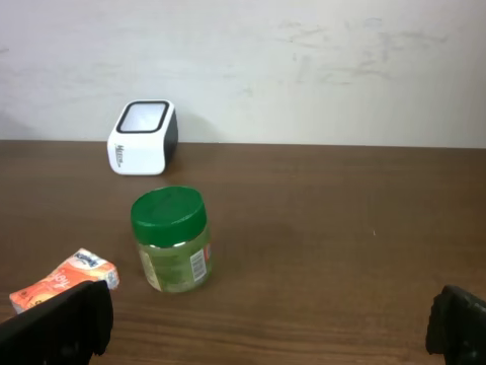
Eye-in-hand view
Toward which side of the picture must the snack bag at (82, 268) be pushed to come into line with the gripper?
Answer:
right
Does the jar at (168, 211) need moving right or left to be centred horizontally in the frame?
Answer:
right
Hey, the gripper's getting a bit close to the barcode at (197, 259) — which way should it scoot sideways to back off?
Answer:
right
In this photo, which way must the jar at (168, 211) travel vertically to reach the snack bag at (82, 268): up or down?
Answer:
down
